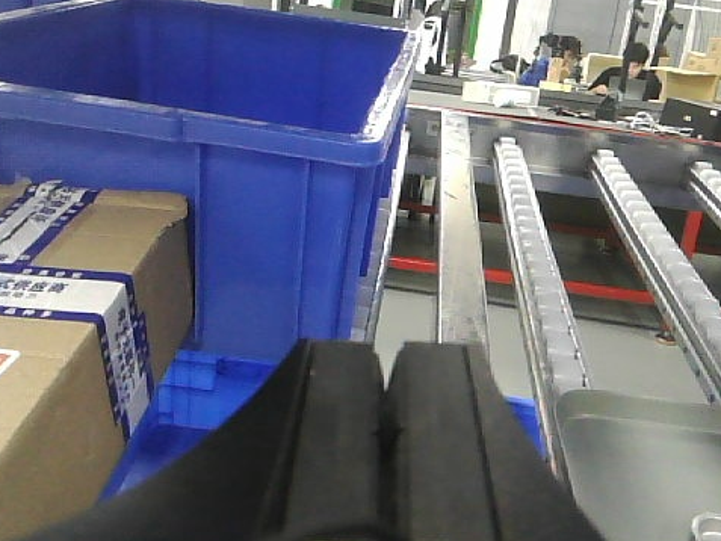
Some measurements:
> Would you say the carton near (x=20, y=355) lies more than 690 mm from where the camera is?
no
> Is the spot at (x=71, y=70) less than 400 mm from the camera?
no
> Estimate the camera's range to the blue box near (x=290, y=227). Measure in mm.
approximately 454 mm
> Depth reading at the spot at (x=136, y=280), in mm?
approximately 384 mm
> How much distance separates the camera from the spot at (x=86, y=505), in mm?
approximately 359 mm
